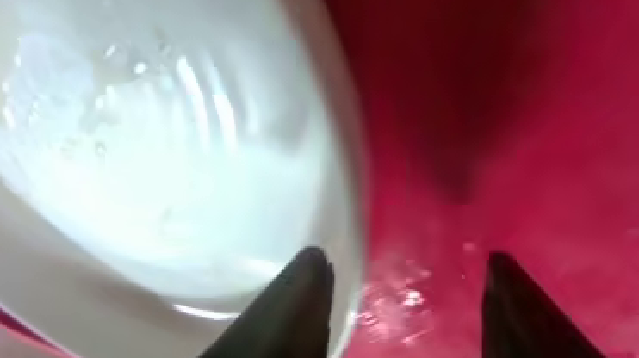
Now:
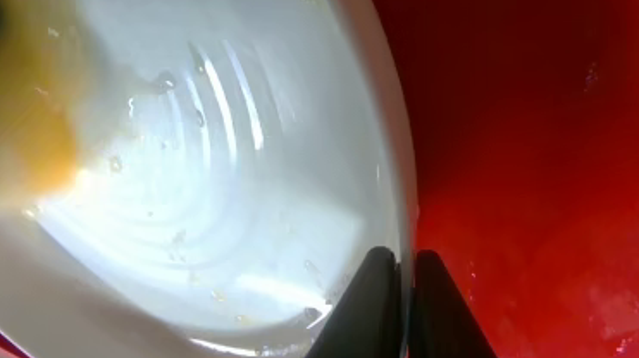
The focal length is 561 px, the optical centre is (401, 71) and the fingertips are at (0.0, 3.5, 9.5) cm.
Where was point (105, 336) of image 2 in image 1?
[110, 310]
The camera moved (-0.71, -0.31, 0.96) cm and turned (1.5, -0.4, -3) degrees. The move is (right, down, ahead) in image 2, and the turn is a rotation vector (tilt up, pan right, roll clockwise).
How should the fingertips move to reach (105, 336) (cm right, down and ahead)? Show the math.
Match in image 1: (110, 310)
Lens distortion: small
Without the rotation = (110, 310) rotated by (-1.5, 0.4, 3) degrees = (99, 311)
Parallax in y = 311 − 336 = -25 px
Pixels from centre = 311 − 71 = 240 px
Depth = (focal length × move down − pixels from centre × move ahead) / parallax = (561 × (-0.31) − 240 × 0.96) / (-25) = (-173.91 − 230.4) / (-25) = -404.31 / (-25) = 16.2 cm
Right of the camera = (x − centre x) × depth / focal length = (105 − 401) × 16.2 / 561 = -8.5 cm
Down from the camera = (y − centre y) × depth / focal length = (336 − 71) × 16.2 / 561 = 7.7 cm
Offset = (right, down, depth) − fingertips = (-8.5, 7.7, 16.2) − (0.0, 3.5, 9.5) = (-8.5, 4.2, 6.7) cm
Between the fingers? no
